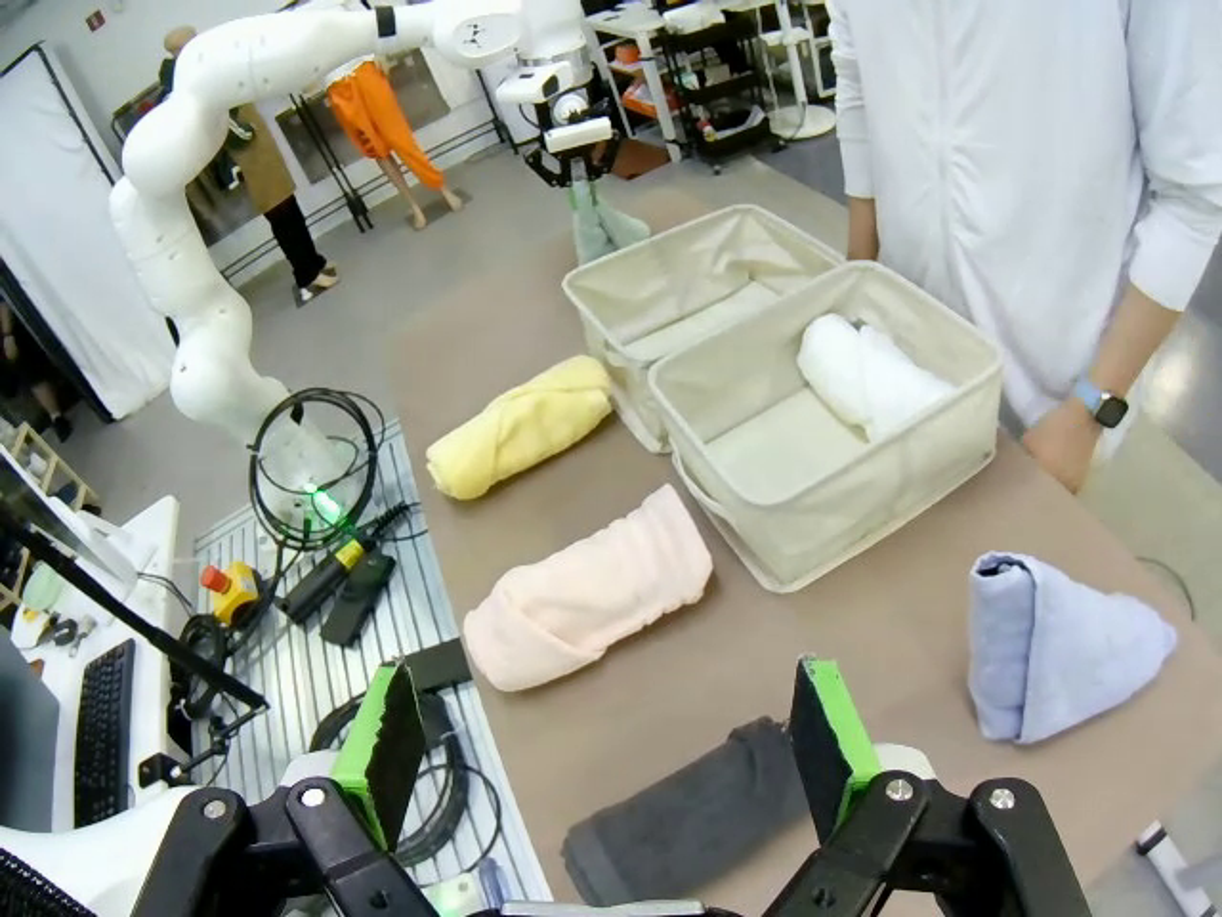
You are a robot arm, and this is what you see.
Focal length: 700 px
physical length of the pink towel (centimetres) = 23
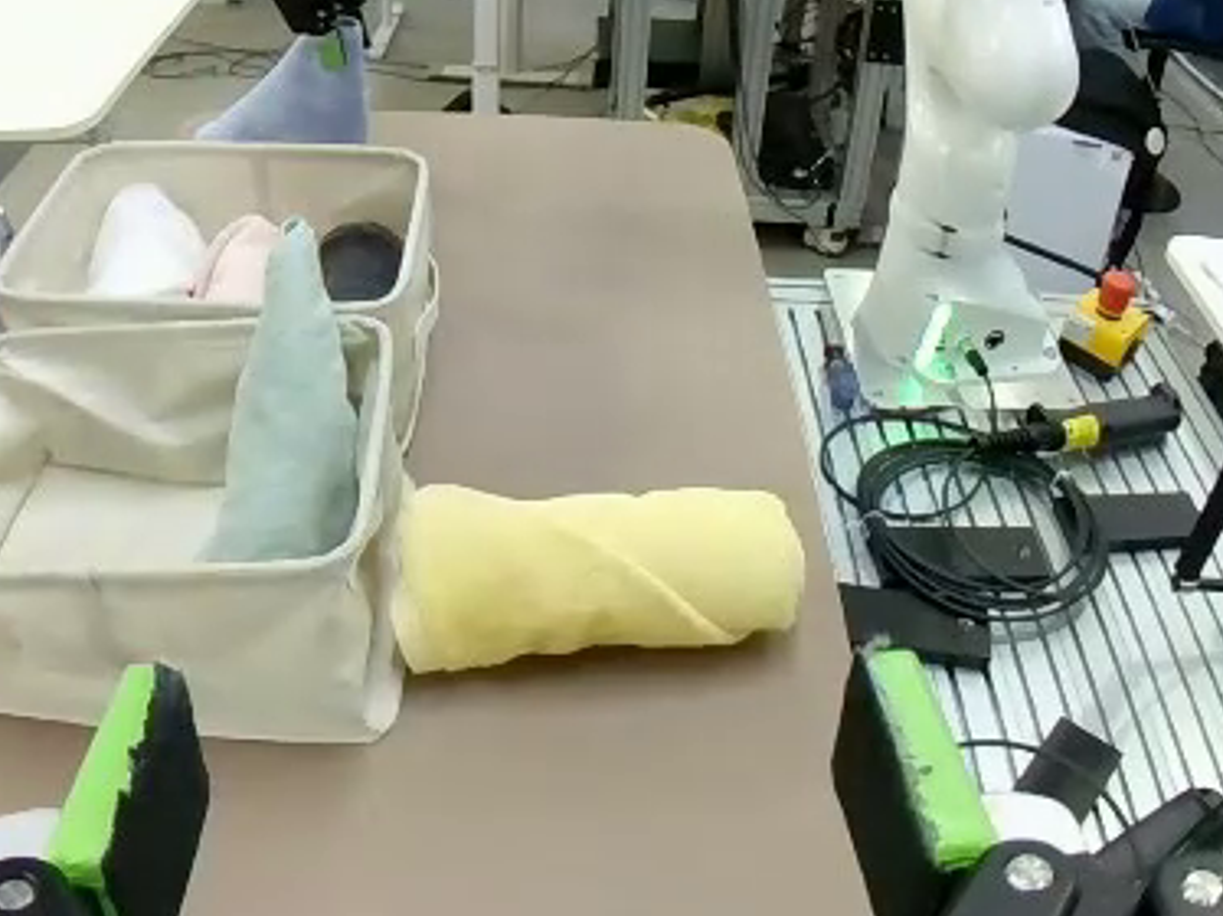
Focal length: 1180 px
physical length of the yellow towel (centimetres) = 22
